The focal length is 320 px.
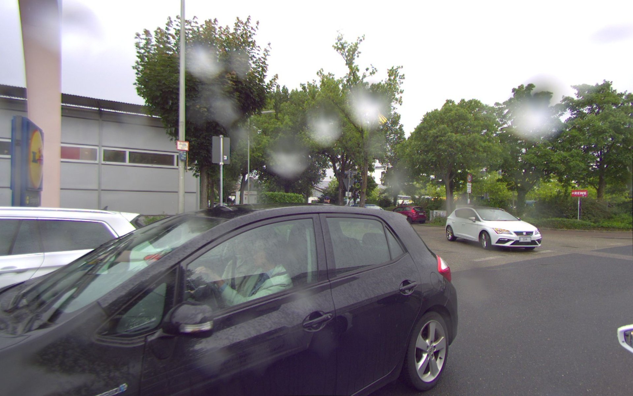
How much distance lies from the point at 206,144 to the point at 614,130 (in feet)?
88.9

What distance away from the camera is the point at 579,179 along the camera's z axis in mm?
27574

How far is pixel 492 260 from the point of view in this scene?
8.64m

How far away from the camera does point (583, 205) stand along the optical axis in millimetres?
21895

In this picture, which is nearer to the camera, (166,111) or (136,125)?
(166,111)

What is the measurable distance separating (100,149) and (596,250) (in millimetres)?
18369

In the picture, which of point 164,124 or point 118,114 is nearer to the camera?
point 164,124

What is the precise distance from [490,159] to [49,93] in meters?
22.7

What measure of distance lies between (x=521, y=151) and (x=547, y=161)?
77.5 inches

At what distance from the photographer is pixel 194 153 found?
927 cm

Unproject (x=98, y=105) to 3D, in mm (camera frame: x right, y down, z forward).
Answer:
(-8740, -3606, 12838)

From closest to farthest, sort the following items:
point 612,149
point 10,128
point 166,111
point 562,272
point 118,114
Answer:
point 10,128, point 562,272, point 166,111, point 118,114, point 612,149

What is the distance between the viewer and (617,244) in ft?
40.6

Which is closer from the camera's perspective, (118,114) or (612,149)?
(118,114)

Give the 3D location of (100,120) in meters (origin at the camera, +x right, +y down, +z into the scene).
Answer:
(-8.80, -3.07, 13.08)

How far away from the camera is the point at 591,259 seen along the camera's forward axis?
8.96 m

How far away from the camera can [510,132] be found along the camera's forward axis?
83.5 feet

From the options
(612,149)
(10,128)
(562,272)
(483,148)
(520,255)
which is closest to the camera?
(10,128)

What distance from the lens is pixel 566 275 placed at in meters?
6.93

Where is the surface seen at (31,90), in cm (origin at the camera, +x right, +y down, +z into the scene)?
(-739, -271, 834)

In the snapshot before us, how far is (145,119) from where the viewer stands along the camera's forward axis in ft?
45.4

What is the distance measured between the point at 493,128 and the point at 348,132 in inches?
485

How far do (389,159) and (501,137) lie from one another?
39.1 feet
